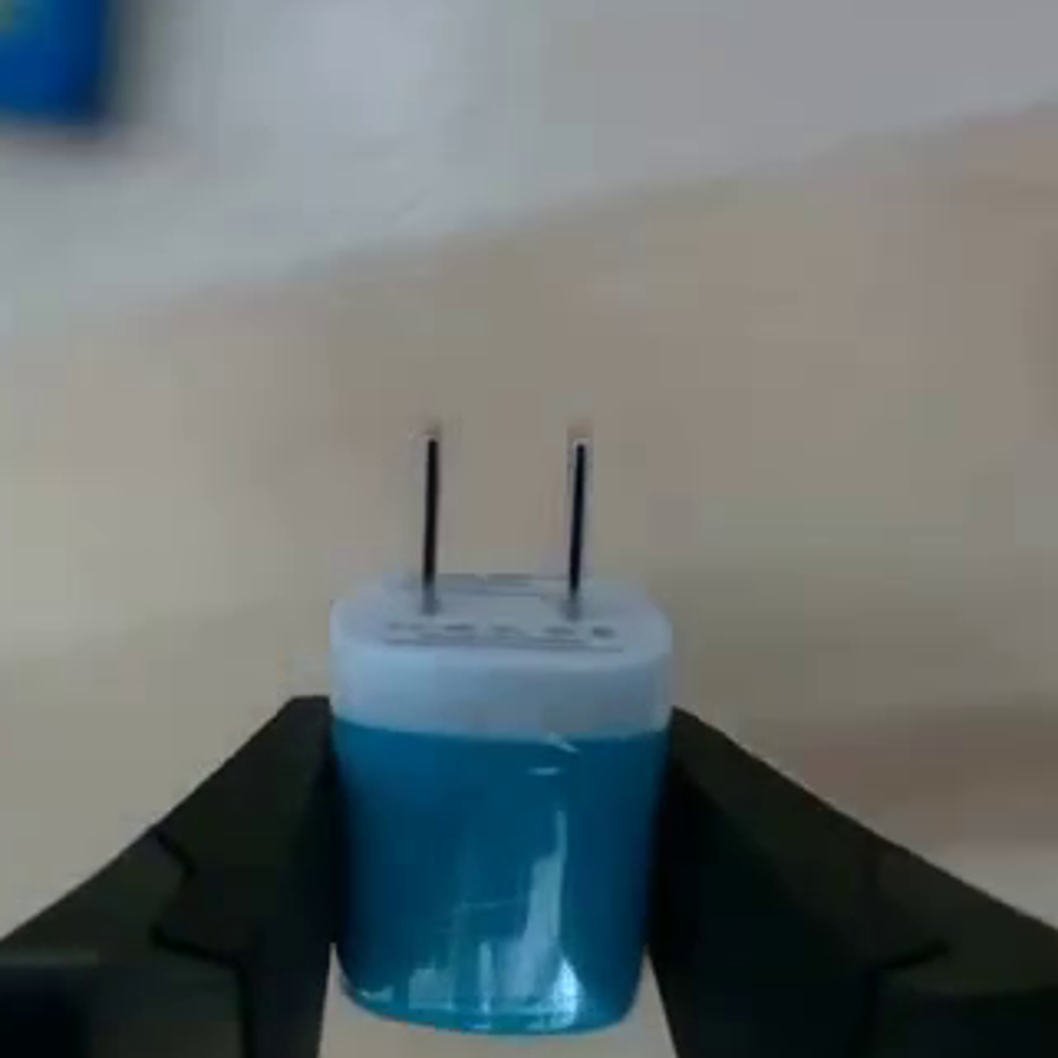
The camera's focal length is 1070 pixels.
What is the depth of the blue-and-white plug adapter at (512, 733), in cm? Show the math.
Physical size: about 2.7 cm
Edges: (331, 733), (667, 733)
Apparent size = 667 - 331 = 336 px
Depth = focal length * physical size / apparent size = 1070 * 2.7 / 336 = 8.6 cm
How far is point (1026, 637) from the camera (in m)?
0.13
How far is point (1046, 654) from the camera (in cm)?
12.7
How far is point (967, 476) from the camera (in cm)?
12.5
